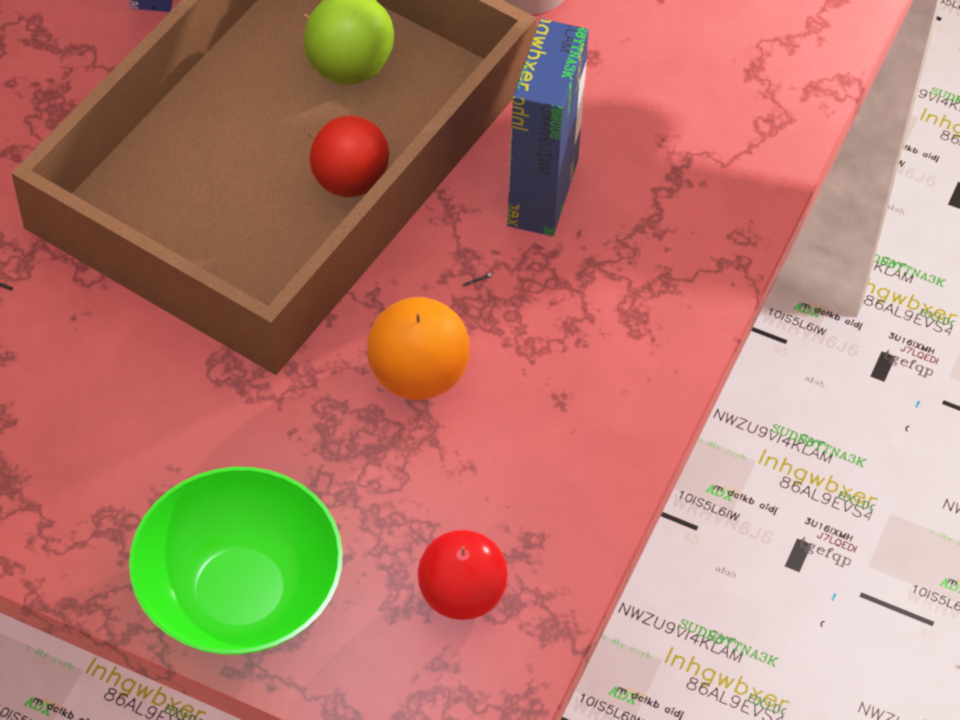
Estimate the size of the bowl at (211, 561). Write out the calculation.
Physical size ≈ 15.6 cm
Opposite edges: (130, 561), (341, 561)
Size in pixels = 341 - 130 = 211 px
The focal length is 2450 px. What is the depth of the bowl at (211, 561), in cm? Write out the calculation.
Depth = focal length × physical size / size in pixels = 2450 × 15.6 / 211 = 181.1 cm
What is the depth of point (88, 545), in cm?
187.6
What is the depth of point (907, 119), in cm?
248.8
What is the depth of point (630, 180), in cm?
208.0
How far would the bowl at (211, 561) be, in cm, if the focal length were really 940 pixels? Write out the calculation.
Depth = focal length × physical size / size in pixels = 940 × 15.6 / 211 = 69.5 cm
